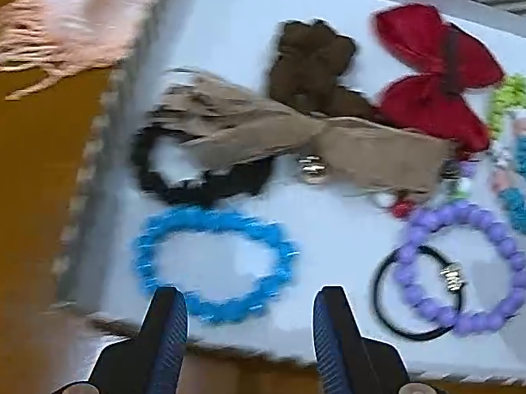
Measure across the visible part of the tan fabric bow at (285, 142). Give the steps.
Physical size ≈ 13.0 cm
Edges: (158, 107), (436, 185)
Size in pixels = sqrt((436 - 158)^2 + (185 - 107)^2) = 289 px
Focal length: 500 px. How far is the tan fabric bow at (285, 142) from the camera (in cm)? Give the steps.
Depth = focal length * physical size / size in pixels = 500 * 13.0 / 289 = 22.5 cm
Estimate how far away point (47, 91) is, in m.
0.262
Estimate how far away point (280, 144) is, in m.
0.213
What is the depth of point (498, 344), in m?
0.204
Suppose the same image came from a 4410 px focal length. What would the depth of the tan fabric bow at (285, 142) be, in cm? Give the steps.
Depth = focal length * physical size / size in pixels = 4410 * 13.0 / 289 = 198.4 cm
